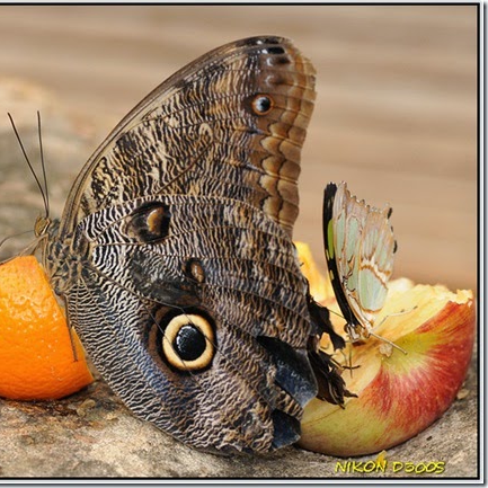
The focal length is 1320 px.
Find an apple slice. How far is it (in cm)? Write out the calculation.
Position in the image: (398, 373)
Opposite edges: (328, 452), (466, 292)
Span in the image = sqrt((466 - 328)^2 + (452 - 292)^2) = 211 px
Actual span ≈ 5.7 cm
Depth = focal length * actual span / span in the image = 1320 * 5.7 / 211 = 35.7 cm
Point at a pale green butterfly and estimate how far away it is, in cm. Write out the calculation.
Position in the image: (357, 257)
Opposite edges: (345, 183), (366, 337)
Span in the image = sqrt((366 - 345)^2 + (337 - 183)^2) = 155 px
Actual span ≈ 4.2 cm
Depth = focal length * actual span / span in the image = 1320 * 4.2 / 155 = 35.8 cm
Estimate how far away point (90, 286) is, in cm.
35.7
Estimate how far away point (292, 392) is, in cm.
34.3
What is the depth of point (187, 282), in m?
0.353
